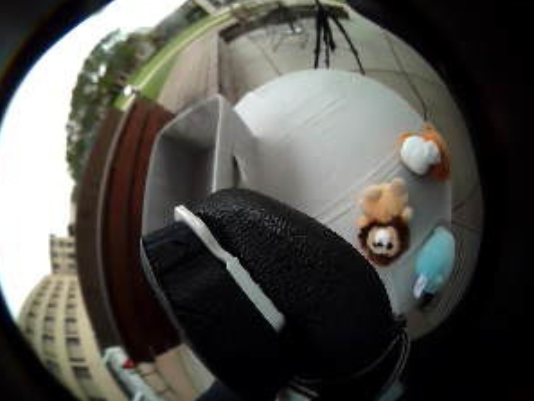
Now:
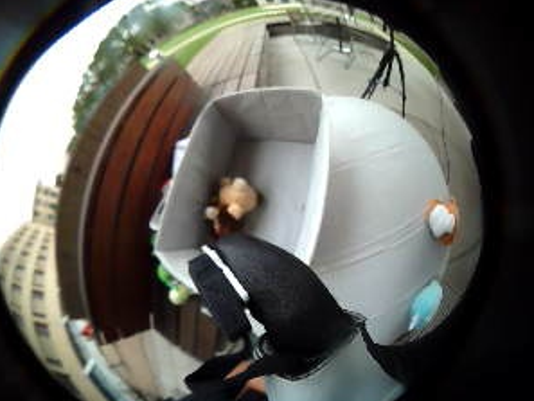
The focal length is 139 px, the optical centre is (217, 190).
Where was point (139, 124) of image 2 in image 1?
[128, 163]
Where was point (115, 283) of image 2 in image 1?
[141, 306]
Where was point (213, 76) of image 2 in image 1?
[182, 98]
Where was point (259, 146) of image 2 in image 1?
[210, 154]
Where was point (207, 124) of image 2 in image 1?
[160, 153]
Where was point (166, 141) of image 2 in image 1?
hidden
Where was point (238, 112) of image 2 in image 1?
[181, 133]
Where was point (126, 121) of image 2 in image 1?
[116, 163]
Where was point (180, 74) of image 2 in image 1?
[151, 107]
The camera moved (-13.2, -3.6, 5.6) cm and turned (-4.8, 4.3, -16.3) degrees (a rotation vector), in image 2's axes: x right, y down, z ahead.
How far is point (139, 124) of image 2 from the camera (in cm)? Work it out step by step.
Same point in image 1: (128, 163)
Lens distortion: too large to triangulate
Depth by eye ≈ 83.8 cm
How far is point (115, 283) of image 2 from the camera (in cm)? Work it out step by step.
Same point in image 1: (141, 306)
Lens distortion: too large to triangulate
Depth by eye ≈ 66.6 cm
